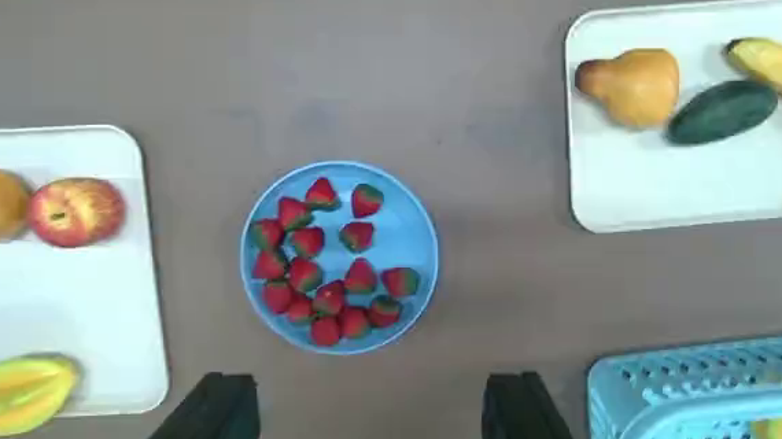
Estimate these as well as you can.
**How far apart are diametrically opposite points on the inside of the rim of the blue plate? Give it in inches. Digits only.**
7.4

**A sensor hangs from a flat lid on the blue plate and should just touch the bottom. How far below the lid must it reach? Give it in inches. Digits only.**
0.9

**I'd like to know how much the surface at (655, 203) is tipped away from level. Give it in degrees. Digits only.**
0

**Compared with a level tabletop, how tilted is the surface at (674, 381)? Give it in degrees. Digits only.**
88

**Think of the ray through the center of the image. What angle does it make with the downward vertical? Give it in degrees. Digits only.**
9

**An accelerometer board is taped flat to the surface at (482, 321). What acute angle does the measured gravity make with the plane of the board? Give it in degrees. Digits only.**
90

